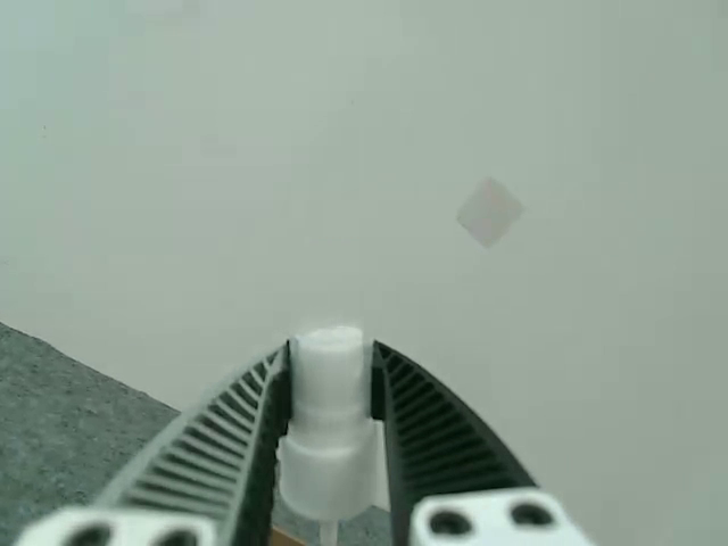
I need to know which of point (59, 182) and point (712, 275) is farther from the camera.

point (712, 275)

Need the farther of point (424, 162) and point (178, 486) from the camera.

point (424, 162)

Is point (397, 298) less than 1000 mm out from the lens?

yes

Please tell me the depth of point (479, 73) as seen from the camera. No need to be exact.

roughly 517 mm

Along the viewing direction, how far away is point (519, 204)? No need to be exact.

roughly 553 mm

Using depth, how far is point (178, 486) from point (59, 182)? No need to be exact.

roughly 529 mm

